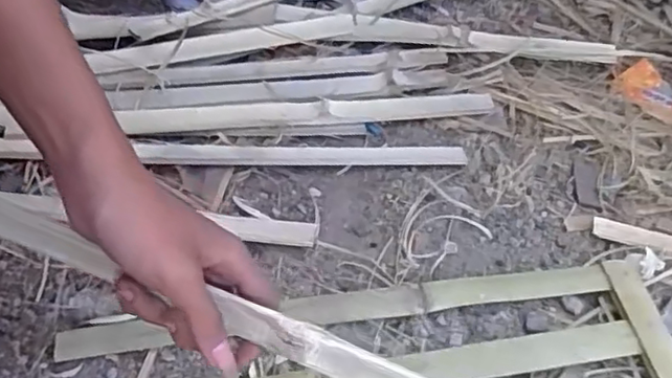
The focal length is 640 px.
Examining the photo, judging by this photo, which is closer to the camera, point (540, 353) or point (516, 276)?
point (540, 353)

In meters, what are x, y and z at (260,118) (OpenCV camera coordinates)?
(-0.079, -0.073, 0.666)

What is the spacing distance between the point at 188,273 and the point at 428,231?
0.315 metres

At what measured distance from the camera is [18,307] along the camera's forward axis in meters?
0.533

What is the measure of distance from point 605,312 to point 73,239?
441 mm

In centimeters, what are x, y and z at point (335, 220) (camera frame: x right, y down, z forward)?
(0.0, 3.0, 61.5)

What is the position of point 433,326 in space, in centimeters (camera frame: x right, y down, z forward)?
(8.4, 11.7, 54.4)

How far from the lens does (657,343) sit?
0.516 meters

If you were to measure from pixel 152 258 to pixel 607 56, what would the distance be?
61.9 cm

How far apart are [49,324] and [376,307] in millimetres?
265

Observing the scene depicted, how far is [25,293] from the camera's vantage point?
1.778 feet

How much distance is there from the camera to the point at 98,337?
0.517 m

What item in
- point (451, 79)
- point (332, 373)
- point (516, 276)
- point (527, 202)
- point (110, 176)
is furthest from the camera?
point (451, 79)

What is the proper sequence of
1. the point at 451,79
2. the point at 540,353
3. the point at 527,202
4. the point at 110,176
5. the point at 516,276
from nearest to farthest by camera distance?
the point at 110,176 < the point at 540,353 < the point at 516,276 < the point at 527,202 < the point at 451,79

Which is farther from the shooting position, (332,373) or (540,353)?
(540,353)

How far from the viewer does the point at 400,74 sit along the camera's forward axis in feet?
2.313

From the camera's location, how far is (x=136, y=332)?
1.693ft

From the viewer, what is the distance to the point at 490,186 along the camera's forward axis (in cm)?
64.1

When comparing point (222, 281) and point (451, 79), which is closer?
point (222, 281)

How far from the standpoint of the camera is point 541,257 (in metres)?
0.604

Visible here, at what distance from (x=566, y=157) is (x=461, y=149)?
115mm

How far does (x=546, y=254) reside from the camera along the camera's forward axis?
605 mm

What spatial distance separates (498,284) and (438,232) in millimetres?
83
